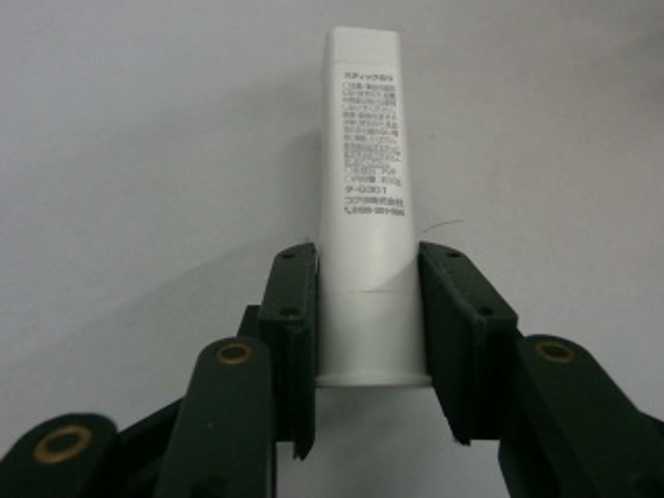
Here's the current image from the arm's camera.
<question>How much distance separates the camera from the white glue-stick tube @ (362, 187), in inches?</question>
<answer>Roughly 3 in.</answer>
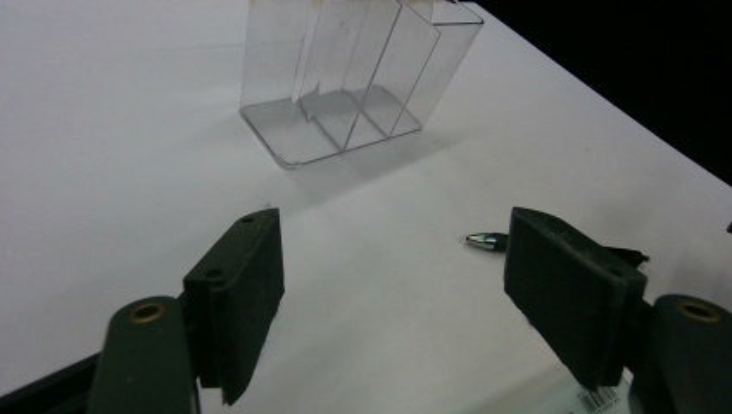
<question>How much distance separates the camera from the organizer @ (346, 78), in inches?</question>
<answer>Roughly 7 in.</answer>
